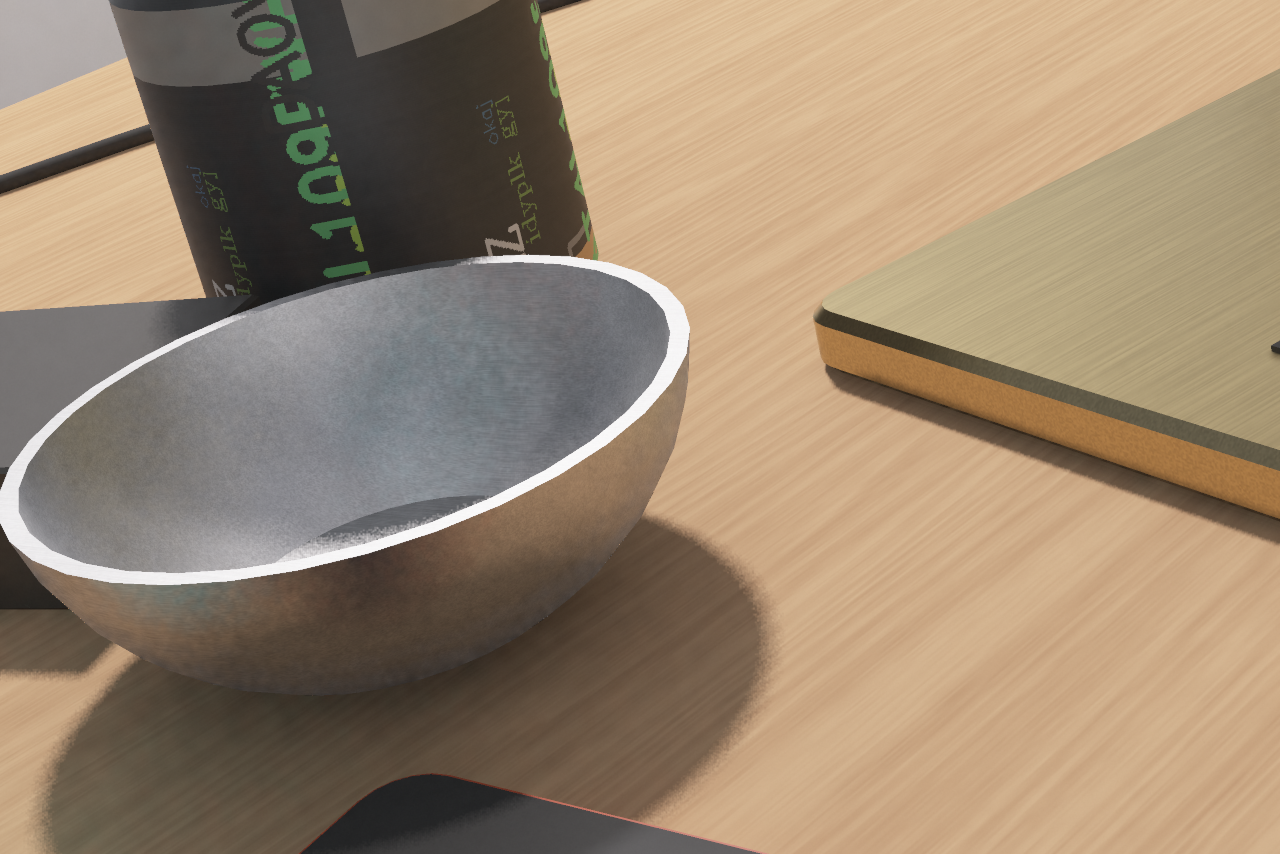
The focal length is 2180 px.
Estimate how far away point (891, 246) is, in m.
0.437
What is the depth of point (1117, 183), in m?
0.408
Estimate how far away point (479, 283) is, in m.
0.373
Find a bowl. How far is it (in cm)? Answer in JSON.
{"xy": [356, 464], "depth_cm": 37.4}
